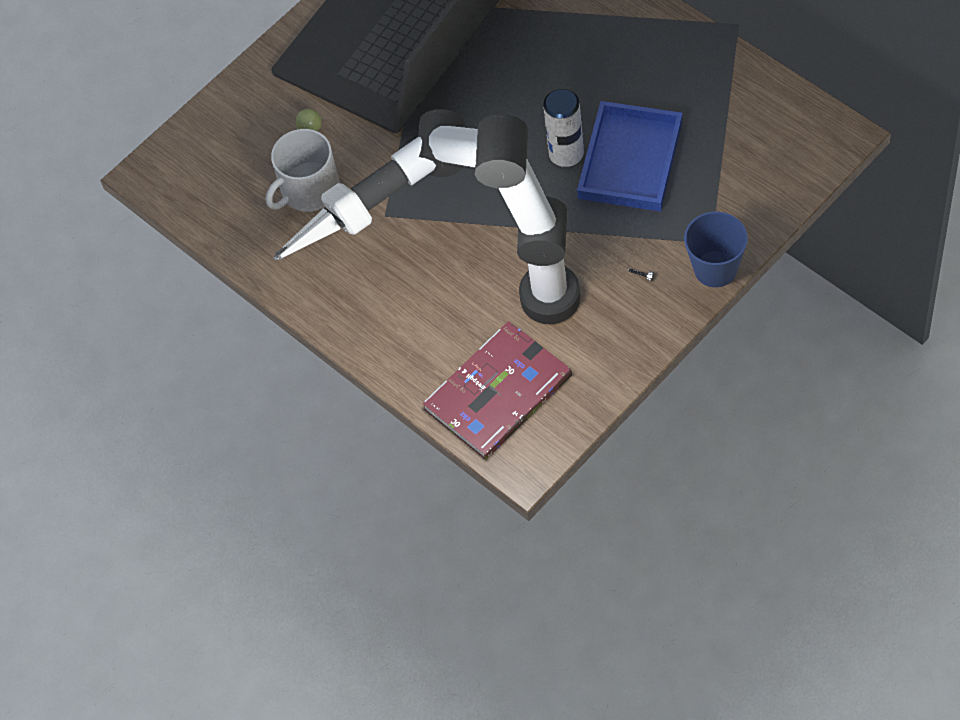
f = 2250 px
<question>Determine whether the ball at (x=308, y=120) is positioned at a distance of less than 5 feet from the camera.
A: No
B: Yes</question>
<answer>A</answer>
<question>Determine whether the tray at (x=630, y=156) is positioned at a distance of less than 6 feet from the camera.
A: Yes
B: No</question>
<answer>B</answer>
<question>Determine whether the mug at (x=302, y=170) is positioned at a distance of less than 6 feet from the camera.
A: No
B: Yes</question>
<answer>A</answer>
